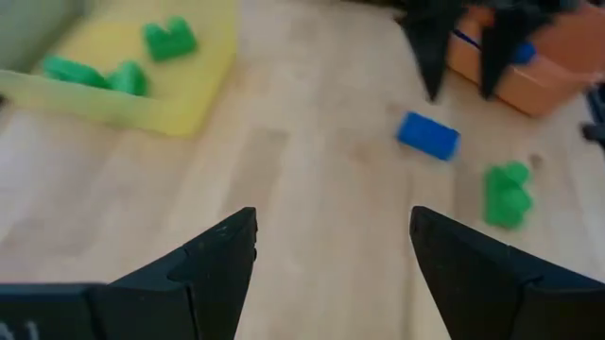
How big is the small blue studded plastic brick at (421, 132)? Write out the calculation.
Real size ≈ 6.4 cm
Endpoints: (401, 124), (456, 148)
Size in the image = √((456 − 401)² + (148 − 124)²) = 60 px
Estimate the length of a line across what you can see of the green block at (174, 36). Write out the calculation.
Real size ≈ 6.0 cm
Endpoints: (145, 45), (192, 32)
Size in the image = √((192 − 145)² + (45 − 32)²) = 49 px
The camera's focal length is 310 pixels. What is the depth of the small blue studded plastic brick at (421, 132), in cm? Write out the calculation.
Depth = focal length × real size ÷ size in the image = 310 × 6.4 ÷ 60 = 33.1 cm
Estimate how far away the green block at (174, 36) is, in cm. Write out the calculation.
Depth = focal length × real size ÷ size in the image = 310 × 6.0 ÷ 49 = 38.0 cm
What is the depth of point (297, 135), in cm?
35.6
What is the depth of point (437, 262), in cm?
8.8
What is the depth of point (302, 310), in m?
0.265
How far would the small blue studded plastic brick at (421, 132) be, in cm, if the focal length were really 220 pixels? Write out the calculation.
Depth = focal length × real size ÷ size in the image = 220 × 6.4 ÷ 60 = 23.5 cm
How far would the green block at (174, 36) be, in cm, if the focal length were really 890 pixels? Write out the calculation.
Depth = focal length × real size ÷ size in the image = 890 × 6.0 ÷ 49 = 109.0 cm
